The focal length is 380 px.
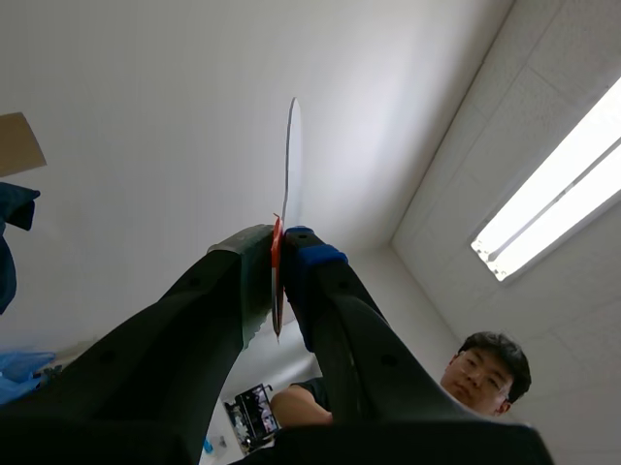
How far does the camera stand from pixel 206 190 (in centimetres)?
141.0

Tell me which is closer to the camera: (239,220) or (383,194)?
(239,220)

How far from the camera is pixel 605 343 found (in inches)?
59.71

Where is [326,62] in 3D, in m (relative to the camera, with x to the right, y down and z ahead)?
(0.032, -0.536, 1.204)

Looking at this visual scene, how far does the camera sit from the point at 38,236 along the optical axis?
119.6 centimetres

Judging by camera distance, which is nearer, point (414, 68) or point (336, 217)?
point (414, 68)

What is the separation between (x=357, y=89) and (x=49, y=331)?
5.309 feet

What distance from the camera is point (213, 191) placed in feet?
4.692

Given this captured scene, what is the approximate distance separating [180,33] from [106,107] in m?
0.276

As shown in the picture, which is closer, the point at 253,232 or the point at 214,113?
the point at 253,232

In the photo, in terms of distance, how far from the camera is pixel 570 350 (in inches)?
66.43

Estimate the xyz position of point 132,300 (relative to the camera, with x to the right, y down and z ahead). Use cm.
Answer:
(-85.8, 32.9, 175.9)

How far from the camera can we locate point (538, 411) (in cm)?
202.5

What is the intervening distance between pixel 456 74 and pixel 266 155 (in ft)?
2.763

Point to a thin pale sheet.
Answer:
(292, 161)

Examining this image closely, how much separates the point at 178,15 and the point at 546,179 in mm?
1386

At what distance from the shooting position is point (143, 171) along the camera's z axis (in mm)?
1203

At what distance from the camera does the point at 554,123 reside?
1352mm
